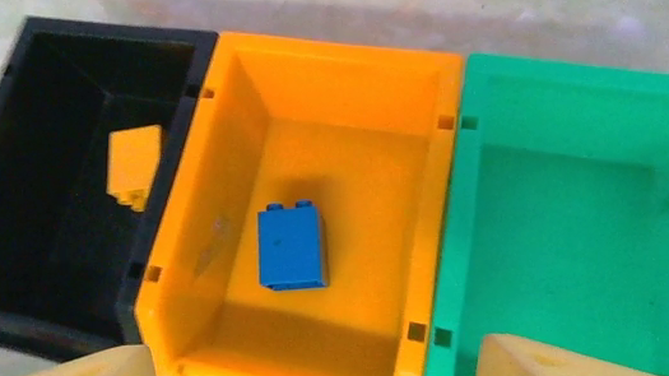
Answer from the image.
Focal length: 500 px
> Which way would a fan aimed from the yellow brick at [134, 167] at the blue brick at [292, 246] push the air, right or left as seen by the camera?
right
> Facing the same way as the lens, would the yellow brick at [134, 167] be off to your left or right?
left
